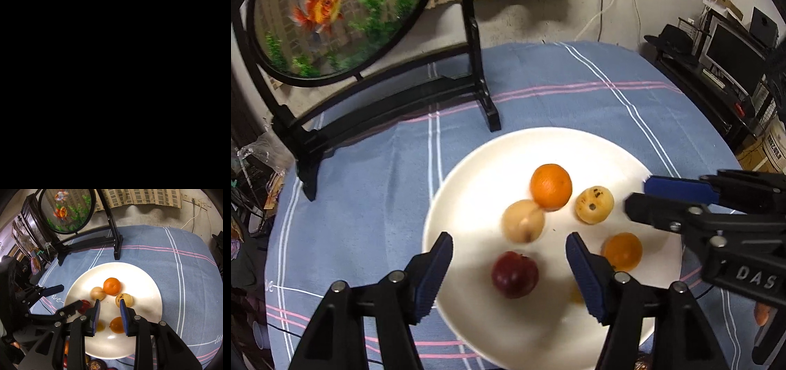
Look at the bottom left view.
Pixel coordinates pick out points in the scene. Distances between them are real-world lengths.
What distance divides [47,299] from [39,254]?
171.9 centimetres

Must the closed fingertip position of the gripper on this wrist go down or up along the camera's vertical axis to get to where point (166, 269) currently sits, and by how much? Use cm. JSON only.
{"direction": "up", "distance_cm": 6.6}

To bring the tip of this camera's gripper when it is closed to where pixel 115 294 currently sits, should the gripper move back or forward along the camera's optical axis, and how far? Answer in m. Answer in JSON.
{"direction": "forward", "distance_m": 0.082}

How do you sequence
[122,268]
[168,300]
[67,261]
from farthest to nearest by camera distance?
[67,261] > [122,268] > [168,300]

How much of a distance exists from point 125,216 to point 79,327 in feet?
3.260

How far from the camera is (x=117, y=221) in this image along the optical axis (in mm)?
806

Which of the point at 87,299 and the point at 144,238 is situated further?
the point at 144,238

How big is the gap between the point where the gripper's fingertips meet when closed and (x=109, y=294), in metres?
0.078

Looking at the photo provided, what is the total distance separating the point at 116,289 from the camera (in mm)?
204

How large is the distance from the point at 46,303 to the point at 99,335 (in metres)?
0.281

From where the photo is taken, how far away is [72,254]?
0.431m

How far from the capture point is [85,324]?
7.0 cm

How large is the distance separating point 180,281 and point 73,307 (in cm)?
25.6

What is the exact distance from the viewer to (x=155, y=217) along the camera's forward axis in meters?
0.602

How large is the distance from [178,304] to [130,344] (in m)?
0.143

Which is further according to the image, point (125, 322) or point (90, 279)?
point (90, 279)

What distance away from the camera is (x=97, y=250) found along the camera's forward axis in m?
0.376

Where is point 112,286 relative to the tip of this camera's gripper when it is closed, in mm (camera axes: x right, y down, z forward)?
(3, -20, 72)

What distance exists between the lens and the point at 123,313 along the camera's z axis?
0.285 ft

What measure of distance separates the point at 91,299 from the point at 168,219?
97.3cm

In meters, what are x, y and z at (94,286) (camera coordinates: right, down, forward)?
(-0.047, 0.019, 0.255)

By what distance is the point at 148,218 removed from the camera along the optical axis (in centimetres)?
64.9

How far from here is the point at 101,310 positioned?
210mm

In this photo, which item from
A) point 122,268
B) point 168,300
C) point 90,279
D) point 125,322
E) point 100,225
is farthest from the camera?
point 100,225

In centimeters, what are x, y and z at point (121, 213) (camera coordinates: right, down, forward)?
(11.6, -70.5, 70.4)

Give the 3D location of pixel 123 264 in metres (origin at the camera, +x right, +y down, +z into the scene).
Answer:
(0.037, -0.045, 0.237)
